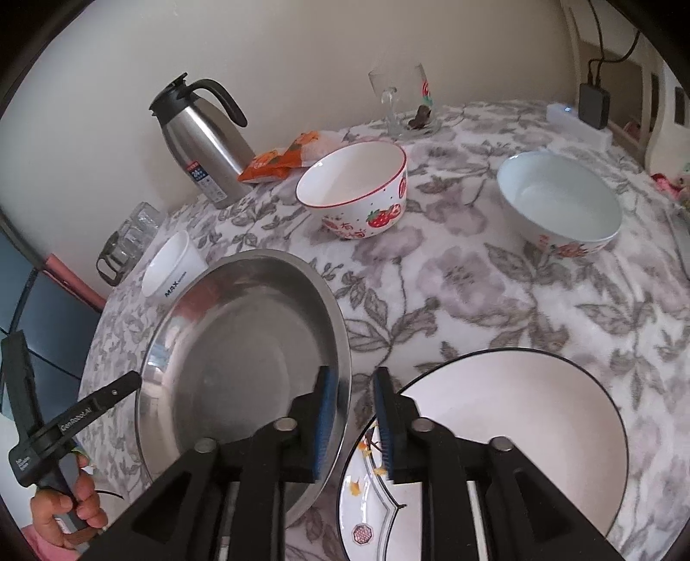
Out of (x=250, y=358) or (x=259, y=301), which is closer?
(x=250, y=358)

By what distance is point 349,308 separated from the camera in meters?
0.23

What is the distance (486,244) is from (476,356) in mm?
114

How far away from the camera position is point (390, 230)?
0.26 m

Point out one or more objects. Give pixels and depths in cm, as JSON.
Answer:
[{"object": "white plate", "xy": [518, 432], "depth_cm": 13.0}]

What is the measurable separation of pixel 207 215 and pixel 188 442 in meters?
0.45

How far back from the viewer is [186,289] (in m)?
0.23

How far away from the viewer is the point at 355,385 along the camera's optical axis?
0.19 m

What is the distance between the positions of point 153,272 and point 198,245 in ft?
0.34

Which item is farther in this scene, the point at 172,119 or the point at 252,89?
the point at 252,89

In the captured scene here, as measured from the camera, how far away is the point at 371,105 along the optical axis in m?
0.41

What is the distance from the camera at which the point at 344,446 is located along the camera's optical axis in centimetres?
17.0

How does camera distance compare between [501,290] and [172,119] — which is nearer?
[501,290]

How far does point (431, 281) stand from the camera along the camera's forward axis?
0.21 metres

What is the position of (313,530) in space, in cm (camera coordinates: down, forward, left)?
(16.6, 14.1, 2.6)

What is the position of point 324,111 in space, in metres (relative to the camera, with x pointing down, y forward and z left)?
(-0.389, 0.432, 0.052)

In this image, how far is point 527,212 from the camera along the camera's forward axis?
7.21 inches

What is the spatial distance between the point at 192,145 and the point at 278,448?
0.48 metres
